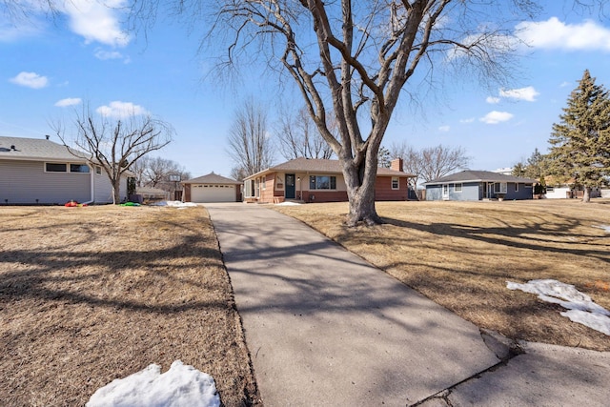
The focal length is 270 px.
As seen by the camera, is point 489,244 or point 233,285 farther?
point 489,244

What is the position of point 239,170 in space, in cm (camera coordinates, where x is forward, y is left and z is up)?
(4156, 990, 506)

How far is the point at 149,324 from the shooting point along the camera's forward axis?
278 cm

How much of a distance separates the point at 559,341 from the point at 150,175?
6435 centimetres

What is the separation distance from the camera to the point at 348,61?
18.2 ft

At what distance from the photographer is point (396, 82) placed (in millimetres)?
7121

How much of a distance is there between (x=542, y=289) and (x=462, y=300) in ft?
4.86

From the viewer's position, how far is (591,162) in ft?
76.8

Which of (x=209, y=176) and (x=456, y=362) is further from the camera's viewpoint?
(x=209, y=176)

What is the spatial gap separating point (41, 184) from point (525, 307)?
21.6 metres

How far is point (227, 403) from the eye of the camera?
1.95 meters

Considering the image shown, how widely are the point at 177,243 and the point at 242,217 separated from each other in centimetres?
425

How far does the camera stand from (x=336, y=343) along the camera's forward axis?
8.91ft

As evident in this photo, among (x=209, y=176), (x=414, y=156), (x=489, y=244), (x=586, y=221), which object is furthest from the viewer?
(x=414, y=156)

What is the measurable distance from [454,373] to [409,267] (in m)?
2.56

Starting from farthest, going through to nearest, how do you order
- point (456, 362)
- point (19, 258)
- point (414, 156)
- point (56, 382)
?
point (414, 156) > point (19, 258) > point (456, 362) > point (56, 382)

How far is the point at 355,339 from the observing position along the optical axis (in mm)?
2795

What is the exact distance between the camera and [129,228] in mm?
5988

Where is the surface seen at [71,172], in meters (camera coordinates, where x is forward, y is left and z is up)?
(16.31, 13.93, 1.87)

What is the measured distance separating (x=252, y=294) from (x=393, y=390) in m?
2.07

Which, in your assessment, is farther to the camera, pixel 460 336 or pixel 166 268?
pixel 166 268

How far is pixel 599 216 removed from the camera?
43.0 feet

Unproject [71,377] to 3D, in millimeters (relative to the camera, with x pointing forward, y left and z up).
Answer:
(2051, 1744, -1305)
